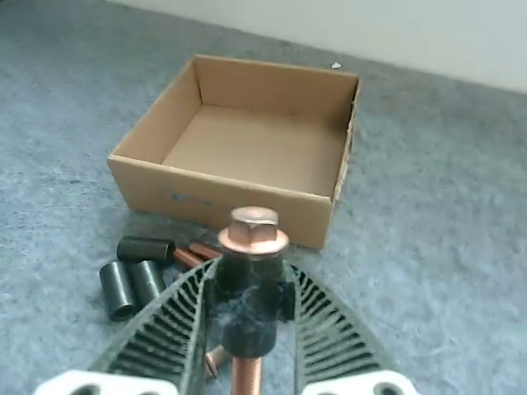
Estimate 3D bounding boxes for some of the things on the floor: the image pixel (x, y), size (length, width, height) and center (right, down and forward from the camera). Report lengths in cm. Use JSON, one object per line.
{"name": "cardboard box", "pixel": [226, 134], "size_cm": [15.5, 14.9, 5.5], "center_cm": [-1.2, -4.4, 29.8]}

